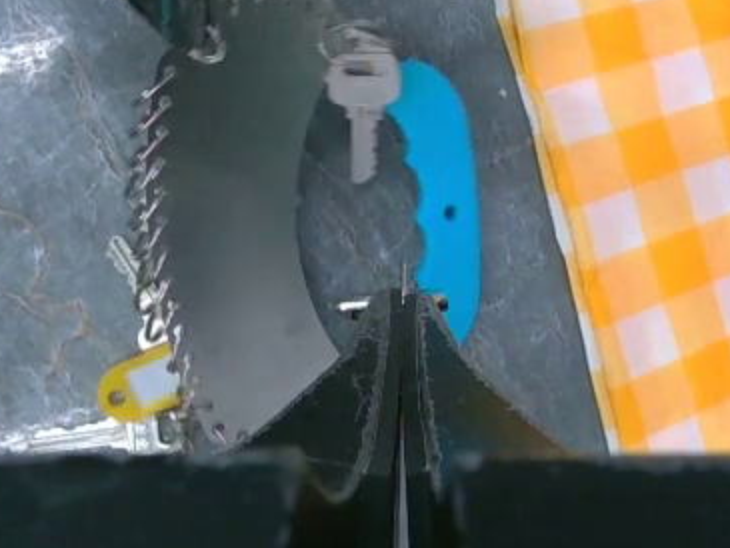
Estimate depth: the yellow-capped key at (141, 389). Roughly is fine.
28 centimeters
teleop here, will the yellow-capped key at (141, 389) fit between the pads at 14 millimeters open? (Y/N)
N
